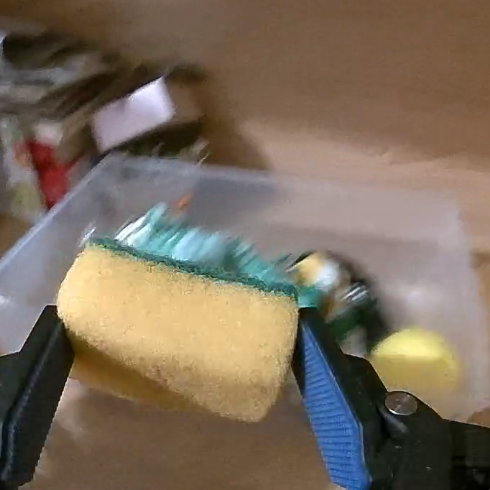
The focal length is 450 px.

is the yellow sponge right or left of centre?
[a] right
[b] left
[b] left
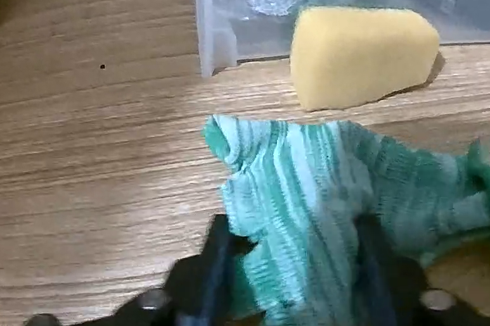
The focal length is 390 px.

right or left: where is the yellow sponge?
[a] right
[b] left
[a] right
